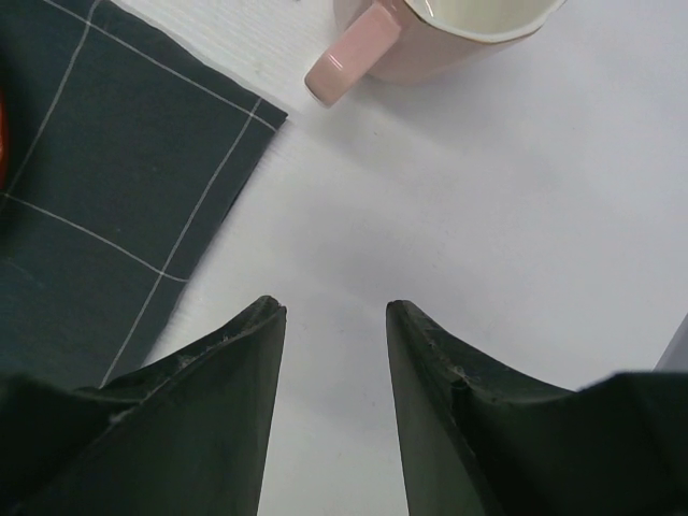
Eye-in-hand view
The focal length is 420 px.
<question>Follow the gripper's pointing line: does it get within 4 centimetres of the pink ceramic mug at (402, 42)? Write 1 for yes and 0 for no.</question>
<answer>0</answer>
<question>what depth is the pink ceramic mug at (402, 42) at
Roughly is fine. Say it as you would aloud.</question>
<answer>sixteen centimetres</answer>
